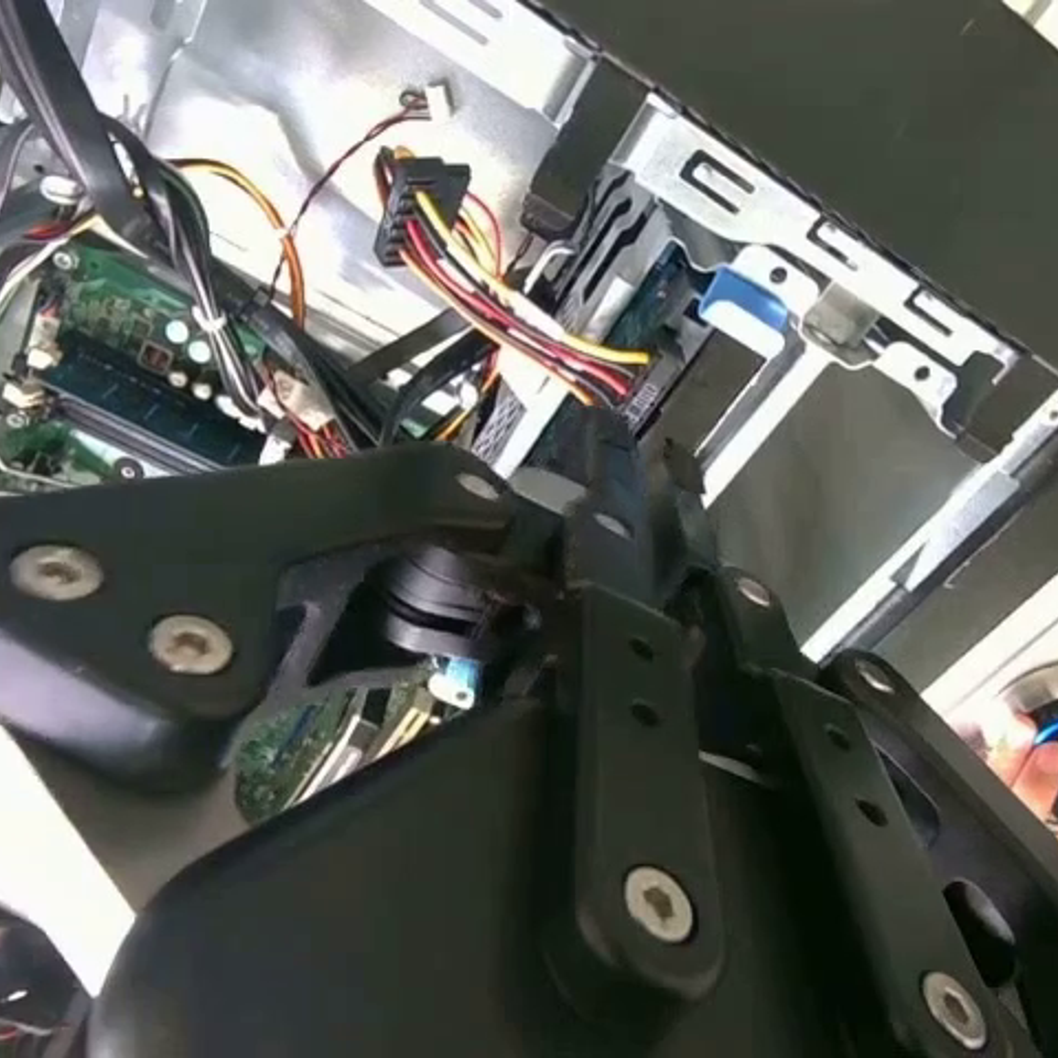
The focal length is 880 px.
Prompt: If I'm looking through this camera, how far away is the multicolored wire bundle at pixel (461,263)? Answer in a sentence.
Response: The camera is separated from the multicolored wire bundle at pixel (461,263) by 17.6 cm.

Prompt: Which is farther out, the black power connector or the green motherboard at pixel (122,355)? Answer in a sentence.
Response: Comparing the black power connector with the green motherboard at pixel (122,355), the object at greater depth is the green motherboard.

